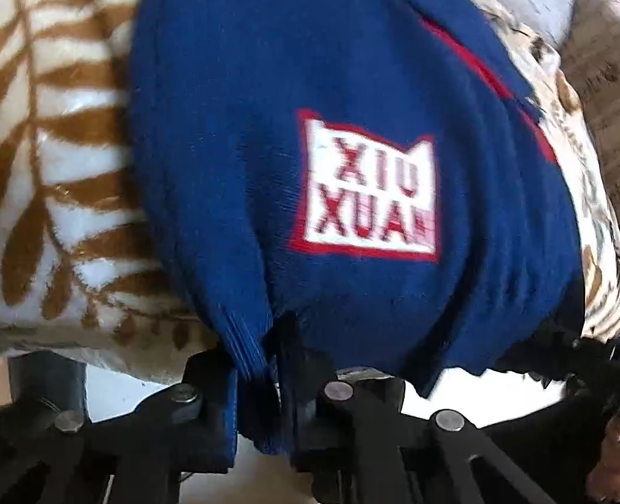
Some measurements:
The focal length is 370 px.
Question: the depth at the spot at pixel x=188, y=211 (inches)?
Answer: 3.4 in.

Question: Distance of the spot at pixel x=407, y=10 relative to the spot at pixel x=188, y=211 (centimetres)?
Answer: 17.8 cm.

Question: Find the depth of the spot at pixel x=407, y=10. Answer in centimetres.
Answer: 17.1 cm.

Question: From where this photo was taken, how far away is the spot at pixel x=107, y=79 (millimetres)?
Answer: 78 mm.

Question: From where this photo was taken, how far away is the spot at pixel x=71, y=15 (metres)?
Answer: 0.071 m.

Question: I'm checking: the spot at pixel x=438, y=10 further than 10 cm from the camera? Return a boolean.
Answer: True

